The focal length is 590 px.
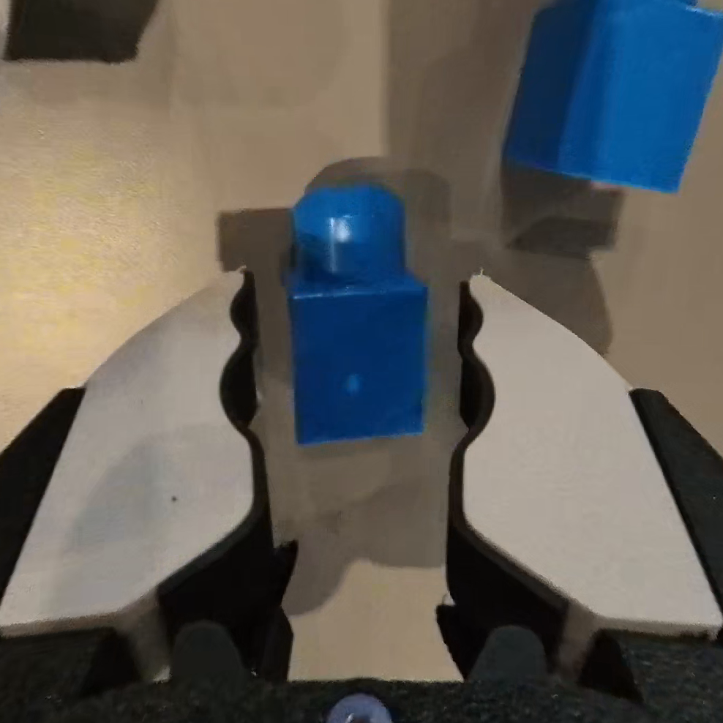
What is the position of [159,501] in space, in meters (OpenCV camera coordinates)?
(-0.025, 0.017, 0.074)

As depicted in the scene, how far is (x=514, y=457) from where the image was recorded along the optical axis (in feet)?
0.265

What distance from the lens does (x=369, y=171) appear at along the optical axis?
0.151 meters

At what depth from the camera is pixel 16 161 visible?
0.136 m

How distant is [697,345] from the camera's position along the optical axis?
0.618ft

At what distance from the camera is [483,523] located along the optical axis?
72mm

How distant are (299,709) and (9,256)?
13.6 centimetres

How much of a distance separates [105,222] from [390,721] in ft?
0.433

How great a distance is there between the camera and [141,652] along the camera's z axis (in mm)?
65

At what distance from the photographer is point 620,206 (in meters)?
0.166

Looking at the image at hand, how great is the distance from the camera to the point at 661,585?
2.58 inches

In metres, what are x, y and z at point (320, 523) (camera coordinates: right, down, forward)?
(-0.013, 0.051, 0.191)

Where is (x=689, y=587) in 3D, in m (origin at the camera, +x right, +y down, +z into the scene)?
(0.035, 0.024, 0.065)

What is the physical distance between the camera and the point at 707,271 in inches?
7.03
